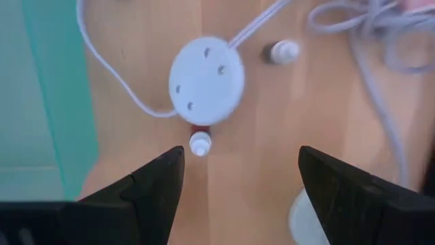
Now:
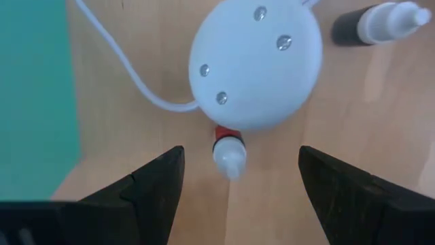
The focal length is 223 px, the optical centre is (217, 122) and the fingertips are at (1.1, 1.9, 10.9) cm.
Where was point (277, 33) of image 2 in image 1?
[218, 64]
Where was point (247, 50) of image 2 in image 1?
[202, 75]
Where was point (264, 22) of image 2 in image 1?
[210, 57]
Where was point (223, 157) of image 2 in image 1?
[195, 144]
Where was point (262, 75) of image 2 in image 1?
[212, 90]
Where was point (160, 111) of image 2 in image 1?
[152, 118]
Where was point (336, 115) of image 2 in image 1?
[275, 109]
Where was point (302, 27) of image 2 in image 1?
[231, 60]
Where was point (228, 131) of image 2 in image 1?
[199, 127]
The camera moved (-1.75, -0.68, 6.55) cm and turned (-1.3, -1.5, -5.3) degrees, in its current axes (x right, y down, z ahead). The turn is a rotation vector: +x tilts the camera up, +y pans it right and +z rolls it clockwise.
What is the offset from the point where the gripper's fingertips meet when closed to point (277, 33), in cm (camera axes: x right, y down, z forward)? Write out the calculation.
In image 1: (218, 64)
Lens distortion: small
Without the rotation = (218, 64) rotated by (1.3, 1.5, 5.3) degrees = (229, 59)
Shift in x = 229 - 277 = -48 px
Pixels from centre = 229 - 217 = 12 px
Depth = (focal length * move right - pixels from centre * move ahead) / shift = (223 * (-1.75) - 12 * 6.55) / (-48) = (-390.25 - 78.6) / (-48) = -468.85 / (-48) = 9.8 cm
Right of the camera = (x - centre x) * depth / focal length = (277 - 217) * 9.8 / 223 = 2.6 cm
Down from the camera = (y - centre y) * depth / focal length = (33 - 122) * 9.8 / 223 = -3.9 cm
Offset = (right, down, depth) - fingertips = (2.6, -3.9, 9.8) - (1.1, 1.9, 10.9) = (1.5, -5.8, -1.1) cm
Would the fingertips close on that exact spot? no
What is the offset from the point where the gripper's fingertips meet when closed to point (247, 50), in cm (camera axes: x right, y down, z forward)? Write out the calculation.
In image 1: (202, 75)
Lens distortion: small
Without the rotation = (202, 75) rotated by (1.3, 1.5, 5.3) degrees = (212, 69)
Shift in x = 212 - 247 = -35 px
Pixels from centre = 212 - 217 = -5 px
Depth = (focal length * move right - pixels from centre * move ahead) / shift = (223 * (-1.75) - (-5) * 6.55) / (-35) = (-390.25 - (-32.75)) / (-35) = -357.5 / (-35) = 10.2 cm
Right of the camera = (x - centre x) * depth / focal length = (247 - 217) * 10.2 / 223 = 1.4 cm
Down from the camera = (y - centre y) * depth / focal length = (50 - 122) * 10.2 / 223 = -3.3 cm
Offset = (right, down, depth) - fingertips = (1.4, -3.3, 10.2) - (1.1, 1.9, 10.9) = (0.3, -5.2, -0.7) cm
Would the fingertips close on that exact spot? no
